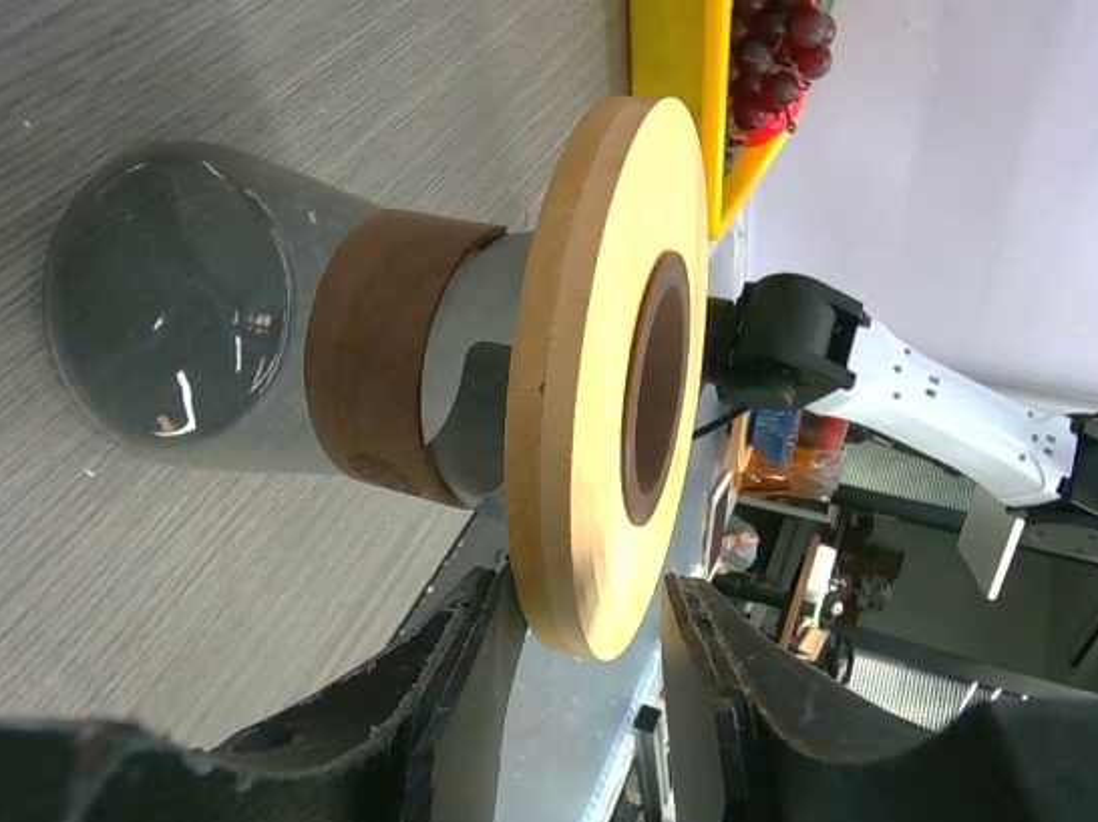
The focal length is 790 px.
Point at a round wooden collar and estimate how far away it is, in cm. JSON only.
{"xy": [602, 390], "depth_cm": 13.3}
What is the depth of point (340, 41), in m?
0.257
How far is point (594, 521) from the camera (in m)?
0.138
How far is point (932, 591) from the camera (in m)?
5.213
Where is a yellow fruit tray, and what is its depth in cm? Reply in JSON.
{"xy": [678, 35], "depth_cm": 44.2}
